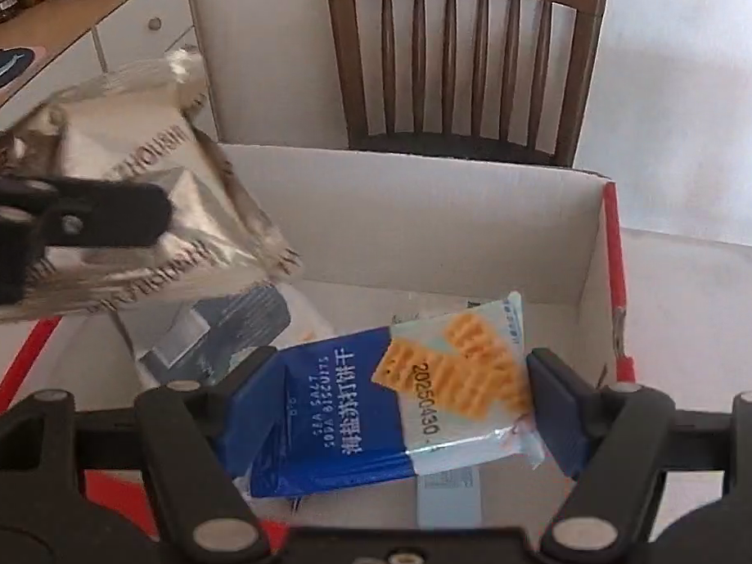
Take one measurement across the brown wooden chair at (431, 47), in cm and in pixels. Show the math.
Real span ≈ 43.8 cm
Opposite edges: (333, 39), (594, 61)
Span in pixels = √((594 − 333)² + (61 − 39)²) = 262 px
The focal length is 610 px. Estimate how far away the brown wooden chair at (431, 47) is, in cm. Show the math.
Distance = focal length × real span / span in pixels = 610 × 43.8 / 262 = 102.0 cm
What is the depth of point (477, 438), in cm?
12.5
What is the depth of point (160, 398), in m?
0.089
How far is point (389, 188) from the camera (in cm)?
35.5
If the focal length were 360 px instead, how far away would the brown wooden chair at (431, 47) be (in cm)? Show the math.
Distance = focal length × real span / span in pixels = 360 × 43.8 / 262 = 60.2 cm
